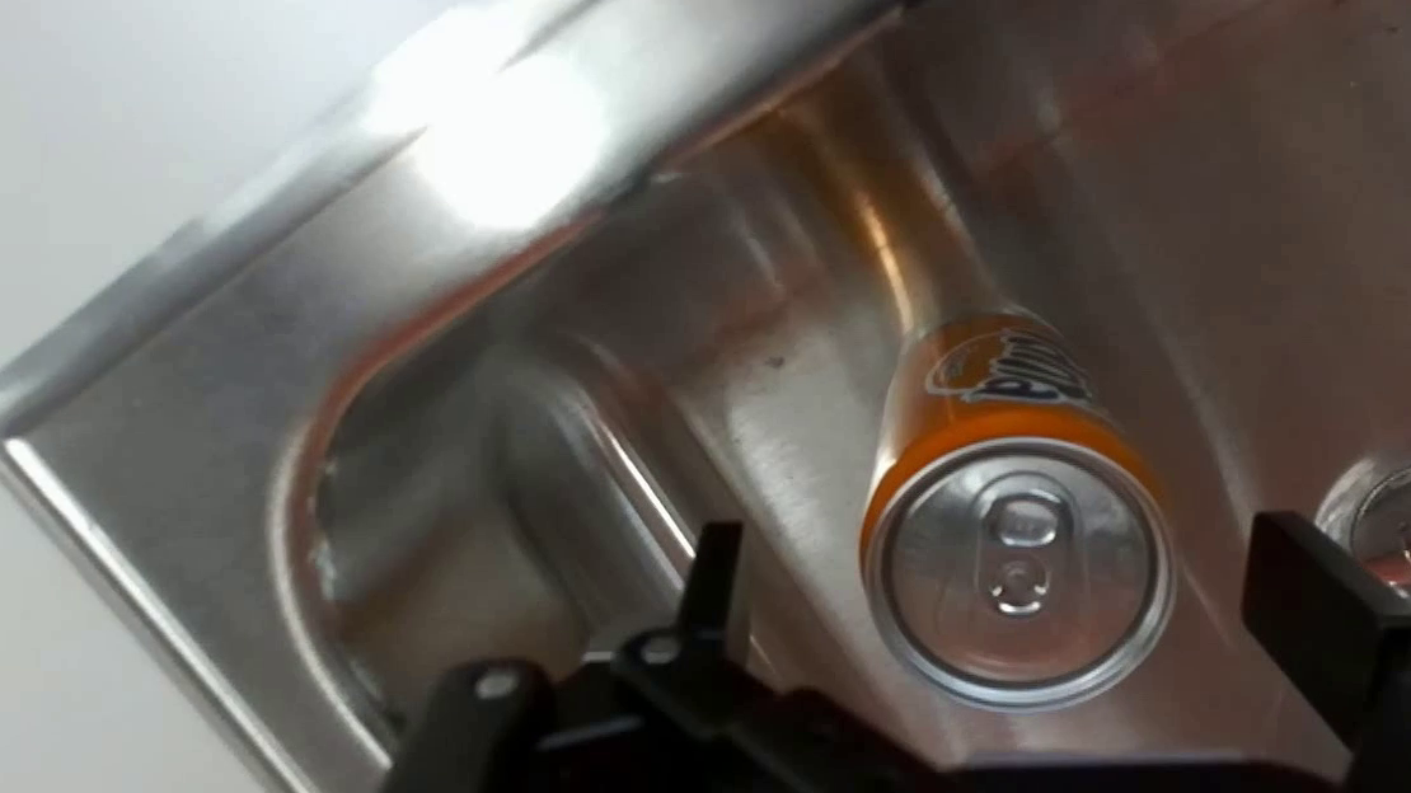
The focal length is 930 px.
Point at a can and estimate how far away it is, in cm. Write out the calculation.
Location: (1013, 535)
Endpoints: (860, 560), (1146, 467)
Size in pixels = sqrt((1146 - 860)**2 + (560 - 467)**2) = 301 px
Physical size ~ 5.2 cm
Distance from the camera = focal length * physical size / size in pixels = 930 * 5.2 / 301 = 16.1 cm
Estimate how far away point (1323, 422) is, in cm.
25.7
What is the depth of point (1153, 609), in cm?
16.2
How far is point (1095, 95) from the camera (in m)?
0.23
